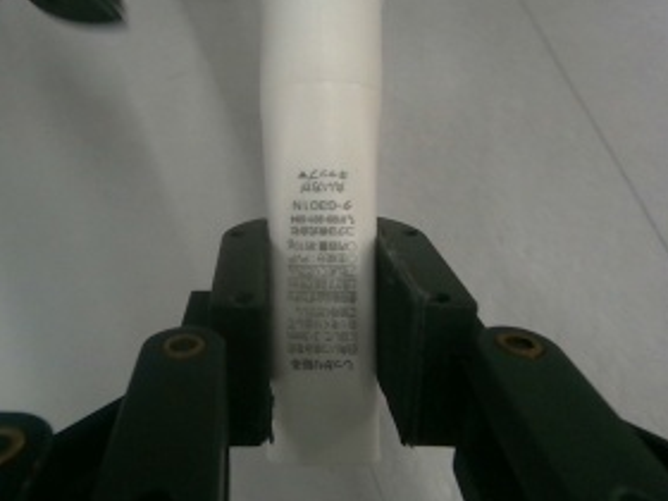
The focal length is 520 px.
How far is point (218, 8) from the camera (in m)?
0.162
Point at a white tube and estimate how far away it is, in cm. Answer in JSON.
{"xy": [323, 187], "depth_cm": 7.8}
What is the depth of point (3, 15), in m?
0.172
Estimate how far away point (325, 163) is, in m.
0.079
